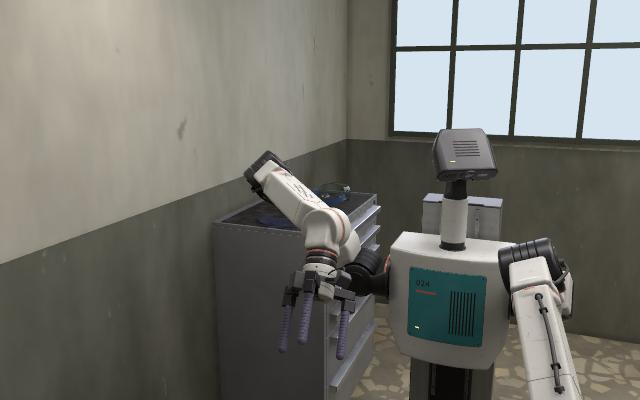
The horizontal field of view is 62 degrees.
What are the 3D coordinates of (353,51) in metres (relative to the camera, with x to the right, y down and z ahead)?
(0.207, -0.916, 3.318)

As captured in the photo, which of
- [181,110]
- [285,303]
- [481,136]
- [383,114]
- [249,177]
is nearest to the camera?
[285,303]

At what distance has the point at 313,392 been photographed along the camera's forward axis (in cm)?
205.6

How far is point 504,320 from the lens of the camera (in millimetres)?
1339

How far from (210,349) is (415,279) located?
1.084 meters

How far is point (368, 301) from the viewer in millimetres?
2524

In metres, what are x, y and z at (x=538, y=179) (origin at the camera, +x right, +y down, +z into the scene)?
(1.252, -0.117, 3.082)

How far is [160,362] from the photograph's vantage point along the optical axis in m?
1.835

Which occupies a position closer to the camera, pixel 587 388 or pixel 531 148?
pixel 587 388

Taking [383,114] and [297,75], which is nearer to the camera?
[297,75]

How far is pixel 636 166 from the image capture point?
2.885 metres

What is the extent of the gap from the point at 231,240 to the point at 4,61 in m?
1.023

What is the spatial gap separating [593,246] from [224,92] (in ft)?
7.417

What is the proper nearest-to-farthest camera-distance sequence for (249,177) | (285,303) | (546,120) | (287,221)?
(285,303) < (249,177) < (287,221) < (546,120)

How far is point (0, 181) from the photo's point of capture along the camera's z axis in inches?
48.28

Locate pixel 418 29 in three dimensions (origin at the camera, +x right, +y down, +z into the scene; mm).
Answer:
(575, -995, 3139)

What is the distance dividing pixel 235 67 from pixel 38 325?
3.951ft

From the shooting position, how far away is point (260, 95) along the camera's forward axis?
7.685 feet

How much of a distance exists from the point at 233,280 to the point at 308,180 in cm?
98.2

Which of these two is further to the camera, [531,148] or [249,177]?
[531,148]

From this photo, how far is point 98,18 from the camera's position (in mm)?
1455

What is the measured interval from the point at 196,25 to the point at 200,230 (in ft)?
2.395

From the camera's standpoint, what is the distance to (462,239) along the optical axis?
137.2cm
